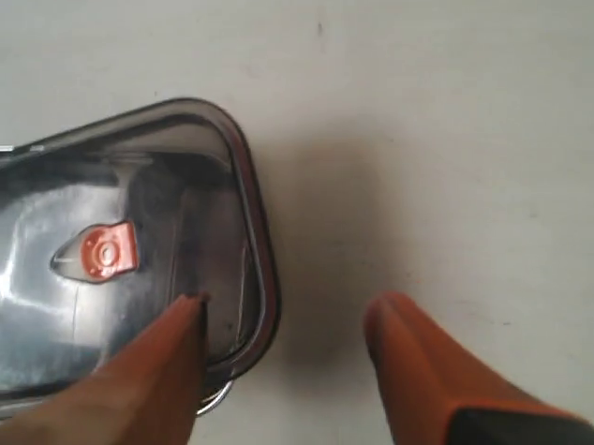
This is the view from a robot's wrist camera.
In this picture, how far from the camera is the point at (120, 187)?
I'd say 10.6 inches.
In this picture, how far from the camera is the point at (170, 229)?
I'd say 10.1 inches.
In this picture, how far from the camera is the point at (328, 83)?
I'd say 12.3 inches.
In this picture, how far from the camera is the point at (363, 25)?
I'd say 12.3 inches.
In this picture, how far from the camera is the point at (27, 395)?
I'd say 10.6 inches.
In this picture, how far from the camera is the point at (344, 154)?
I'd say 12.0 inches.
